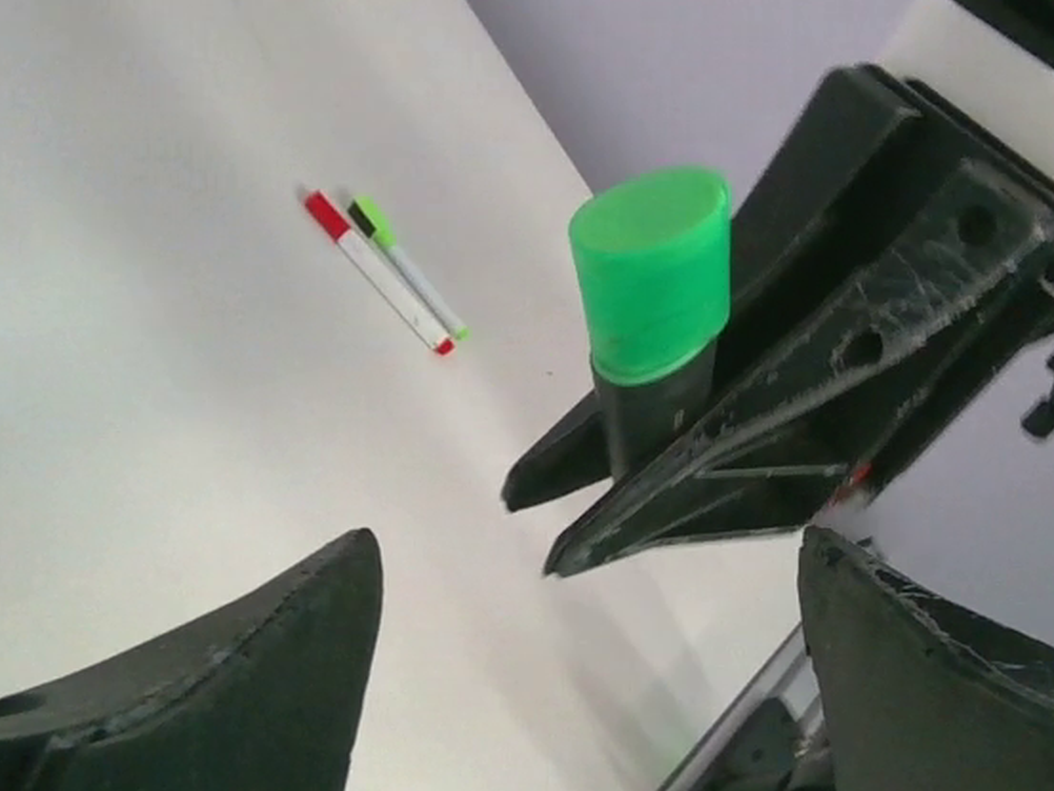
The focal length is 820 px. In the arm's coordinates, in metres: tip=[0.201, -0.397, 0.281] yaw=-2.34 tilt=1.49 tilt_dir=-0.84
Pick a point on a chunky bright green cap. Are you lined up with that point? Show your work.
Chunky bright green cap: at (647, 229)
Going straight down, the gripper lands at: (186, 788)
Gap right in the image ≈ -0.022 m (as if seen from straight overhead; perspective puts the point's pixel right of the landing spot)
Gap up in the image ≈ 0.030 m
Image right, in the arm's axes = (cos(yaw), sin(yaw)) = (cos(-2.34), sin(-2.34)) = (-0.696, -0.718)
Image up, in the arm's axes = (-sin(yaw), cos(yaw)) = (0.718, -0.696)
Move = gap right × image right + gap up × image up = -0.022 × (-0.696, -0.718) + 0.030 × (0.718, -0.696) = (0.037, -0.005) m
New position = tip + move = (0.201, -0.397) + (0.037, -0.005) = (0.238, -0.402) m
Distance to move = √(0.037² + (-0.005)²) = 0.037 m
Lined up (within 0.02 m)? 0.037 ≥ 0.02, so no
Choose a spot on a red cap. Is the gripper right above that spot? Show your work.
Red cap: at (317, 204)
Going straight down, the gripper lands at: (186, 788)
Gap right in the image ≈ -0.014 m (as if seen from straight overhead; perspective puts the point's pixel right of the landing spot)
Gap up in the image ≈ 0.325 m
Image right, in the arm's axes = (cos(yaw), sin(yaw)) = (cos(-2.34), sin(-2.34)) = (-0.696, -0.718)
Image up, in the arm's axes = (-sin(yaw), cos(yaw)) = (0.718, -0.696)
Move = gap right × image right + gap up × image up = -0.014 × (-0.696, -0.718) + 0.325 × (0.718, -0.696) = (0.243, -0.216) m
New position = tip + move = (0.201, -0.397) + (0.243, -0.216) = (0.444, -0.613) m
Distance to move = √(0.243² + (-0.216)²) = 0.325 m
Lined up (within 0.02 m)? 0.325 ≥ 0.02, so no
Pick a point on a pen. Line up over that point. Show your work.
Pen: at (395, 290)
Going straight down, the gripper lands at: (186, 788)
Gap right in the image ≈ 0.043 m
Gap up in the image ≈ 0.288 m
Image right, in the arm's axes = (cos(yaw), sin(yaw)) = (cos(-2.34), sin(-2.34)) = (-0.696, -0.718)
Image up, in the arm's axes = (-sin(yaw), cos(yaw)) = (0.718, -0.696)
Move = gap right × image right + gap up × image up = 0.043 × (-0.696, -0.718) + 0.288 × (0.718, -0.696) = (0.177, -0.231) m
New position = tip + move = (0.201, -0.397) + (0.177, -0.231) = (0.378, -0.628) m
Distance to move = √(0.177² + (-0.231)²) = 0.291 m
Already lined up (within 0.02 m)? 0.291 ≥ 0.02, so no
